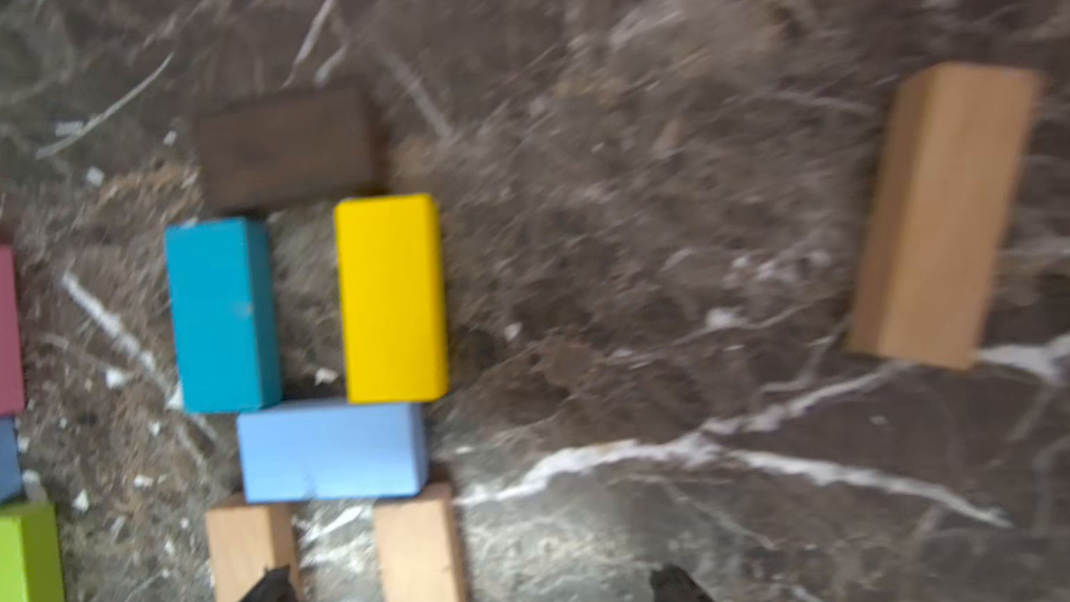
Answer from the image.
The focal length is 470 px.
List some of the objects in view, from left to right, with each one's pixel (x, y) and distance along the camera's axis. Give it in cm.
- blue block: [222, 307], 15.7 cm
- dark brown block: [269, 154], 15.2 cm
- blue block: [328, 449], 15.5 cm
- yellow block: [391, 283], 14.7 cm
- natural wooden block: [958, 134], 12.5 cm

